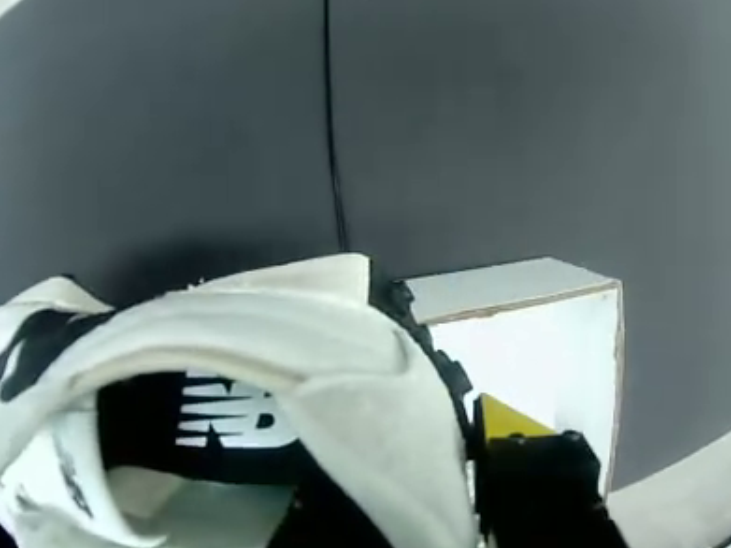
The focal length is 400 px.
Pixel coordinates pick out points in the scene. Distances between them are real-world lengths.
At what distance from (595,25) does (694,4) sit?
0.584 feet

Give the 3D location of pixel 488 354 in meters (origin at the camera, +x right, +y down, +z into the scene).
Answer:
(0.104, 0.070, 0.323)

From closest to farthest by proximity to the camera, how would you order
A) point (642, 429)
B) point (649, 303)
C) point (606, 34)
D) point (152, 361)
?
1. point (152, 361)
2. point (606, 34)
3. point (649, 303)
4. point (642, 429)

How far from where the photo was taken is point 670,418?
13.71 inches

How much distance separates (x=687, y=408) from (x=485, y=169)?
396mm

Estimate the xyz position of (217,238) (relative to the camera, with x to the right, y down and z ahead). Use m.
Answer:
(-0.124, -0.028, 0.311)

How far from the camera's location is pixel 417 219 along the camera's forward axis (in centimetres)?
30.7

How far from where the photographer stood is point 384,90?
0.946ft

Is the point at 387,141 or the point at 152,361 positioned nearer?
the point at 152,361

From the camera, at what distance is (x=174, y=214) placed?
1.009 feet

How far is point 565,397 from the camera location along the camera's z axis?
0.31m

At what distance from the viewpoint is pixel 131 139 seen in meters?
0.30

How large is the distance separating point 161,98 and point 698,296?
0.58m

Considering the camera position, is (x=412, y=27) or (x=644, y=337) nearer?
(x=412, y=27)

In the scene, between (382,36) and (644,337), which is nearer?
(382,36)

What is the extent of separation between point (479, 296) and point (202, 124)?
25.7 centimetres

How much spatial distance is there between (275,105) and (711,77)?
460 millimetres

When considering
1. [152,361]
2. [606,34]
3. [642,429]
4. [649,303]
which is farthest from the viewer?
[642,429]

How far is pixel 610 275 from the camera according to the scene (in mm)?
315

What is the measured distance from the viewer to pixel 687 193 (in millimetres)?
297

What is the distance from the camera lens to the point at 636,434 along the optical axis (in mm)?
351

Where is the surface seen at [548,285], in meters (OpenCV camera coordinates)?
(0.118, 0.008, 0.235)

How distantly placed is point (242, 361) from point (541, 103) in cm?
31.6
